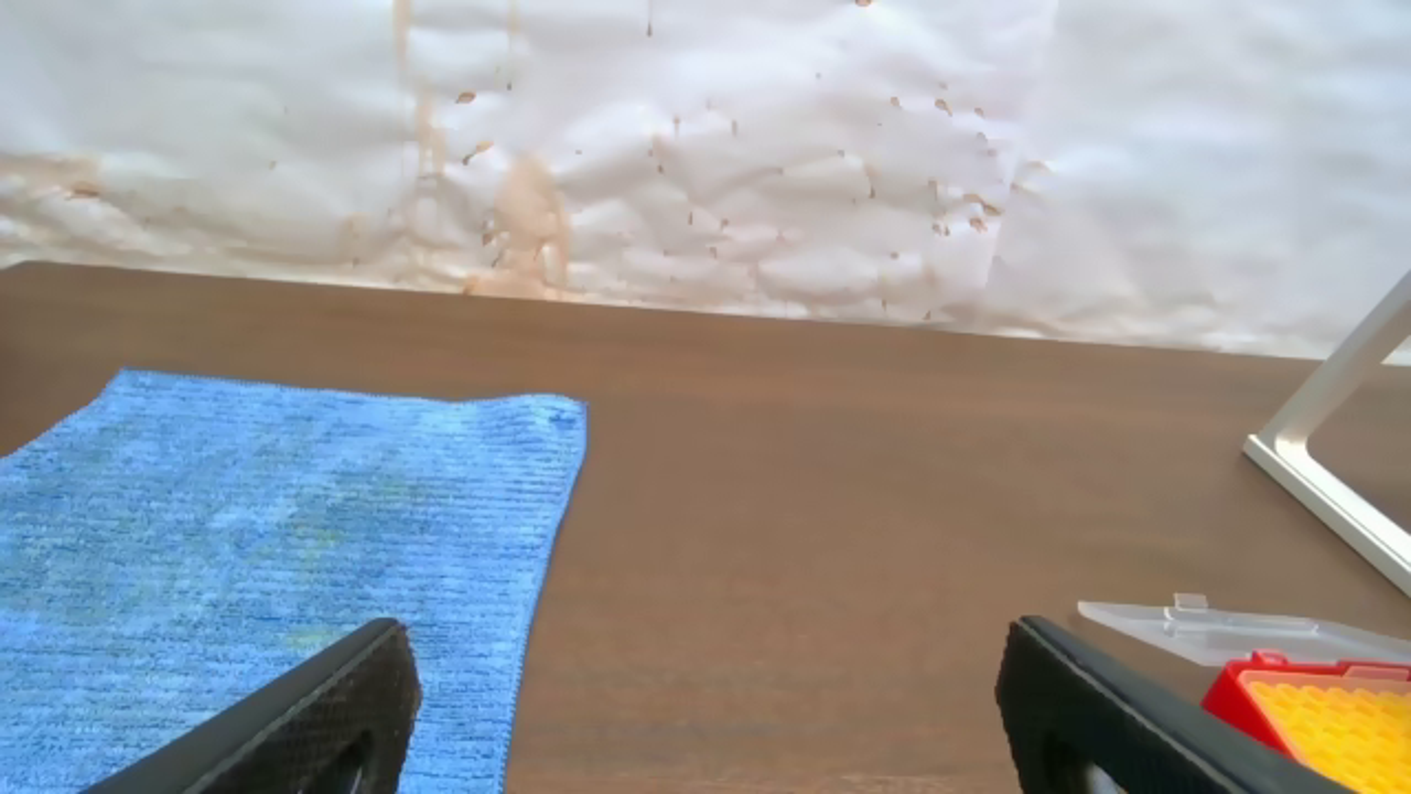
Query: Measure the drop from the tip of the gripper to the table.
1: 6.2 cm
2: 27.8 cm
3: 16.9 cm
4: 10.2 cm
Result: 3
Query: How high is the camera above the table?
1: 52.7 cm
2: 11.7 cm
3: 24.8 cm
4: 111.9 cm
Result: 3
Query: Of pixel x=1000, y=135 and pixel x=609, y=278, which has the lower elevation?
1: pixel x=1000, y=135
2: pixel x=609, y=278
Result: 2
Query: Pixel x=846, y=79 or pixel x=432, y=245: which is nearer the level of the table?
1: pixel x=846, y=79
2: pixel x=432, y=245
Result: 2
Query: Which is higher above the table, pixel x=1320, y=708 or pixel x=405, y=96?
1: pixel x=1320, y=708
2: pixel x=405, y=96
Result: 2
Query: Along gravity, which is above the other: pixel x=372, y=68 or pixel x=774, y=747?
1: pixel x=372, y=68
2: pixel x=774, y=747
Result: 1
